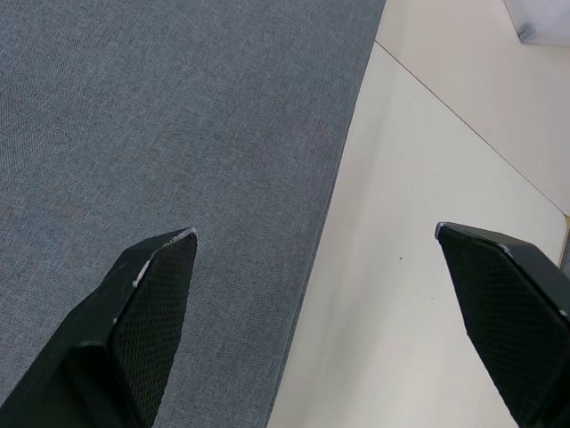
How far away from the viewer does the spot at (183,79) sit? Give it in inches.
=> about 7 inches
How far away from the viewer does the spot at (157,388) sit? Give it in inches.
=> about 3 inches
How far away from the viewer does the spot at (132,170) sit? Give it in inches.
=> about 6 inches
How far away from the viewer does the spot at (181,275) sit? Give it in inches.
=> about 4 inches
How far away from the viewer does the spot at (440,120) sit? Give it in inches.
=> about 12 inches
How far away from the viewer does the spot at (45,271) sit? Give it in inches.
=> about 6 inches
